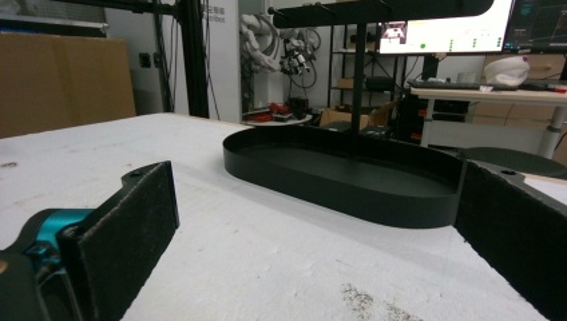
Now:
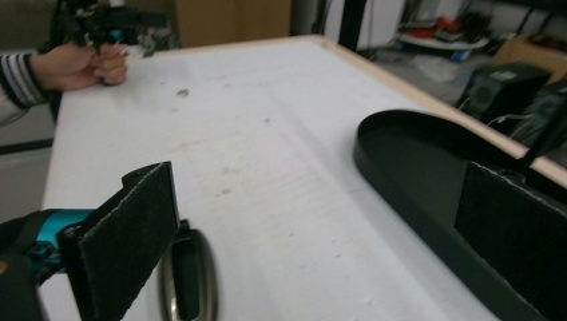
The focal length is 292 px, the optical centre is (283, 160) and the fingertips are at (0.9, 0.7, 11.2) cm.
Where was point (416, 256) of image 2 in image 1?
[305, 210]
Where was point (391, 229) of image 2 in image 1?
[277, 201]
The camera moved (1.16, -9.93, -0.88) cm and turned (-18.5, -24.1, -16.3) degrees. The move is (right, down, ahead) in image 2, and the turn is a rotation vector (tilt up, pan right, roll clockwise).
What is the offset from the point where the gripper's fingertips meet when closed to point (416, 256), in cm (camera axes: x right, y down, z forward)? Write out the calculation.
Same point in image 1: (305, 210)
Lens distortion: small
Corrected for the turn = (305, 210) rotated by (18.5, 24.1, 16.3) degrees = (436, 139)
Parallax in y = 139 - 256 = -117 px
Pixels from centre = 139 - 160 = -21 px
Depth = (focal length * move down - pixels from centre * move ahead) / parallax = (292 * (-9.93) - (-21) * (-0.88)) / (-117) = (-2899.56 - 18.48) / (-117) = -2918.04 / (-117) = 24.9 cm
Right of the camera = (x - centre x) * depth / focal length = (416 - 283) * 24.9 / 292 = 11.3 cm
Down from the camera = (y - centre y) * depth / focal length = (256 - 160) * 24.9 / 292 = 8.2 cm
From the fingertips = (right, down, depth) - fingertips = (11.3, 8.2, 24.9) - (0.9, 0.7, 11.2) = (10.4, 7.5, 13.7) cm
If I closed now, would that point be between the fingertips? no
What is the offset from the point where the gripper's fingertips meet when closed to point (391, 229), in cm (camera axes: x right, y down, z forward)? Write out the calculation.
Same point in image 1: (277, 201)
Lens distortion: small
Corrected for the turn = (277, 201) rotated by (18.5, 24.1, 16.3) degrees = (408, 120)
Parallax in y = 120 - 229 = -109 px
Pixels from centre = 120 - 160 = -40 px
Depth = (focal length * move down - pixels from centre * move ahead) / parallax = (292 * (-9.93) - (-40) * (-0.88)) / (-109) = (-2899.56 - 35.2) / (-109) = -2934.76 / (-109) = 26.9 cm
Right of the camera ≈ 10.1 cm
Down from the camera ≈ 6.5 cm
From the fingertips = (right, down, depth) - fingertips = (10.1, 6.5, 26.9) - (0.9, 0.7, 11.2) = (9.2, 5.8, 15.7) cm
If I closed now, would that point be between the fingertips? no
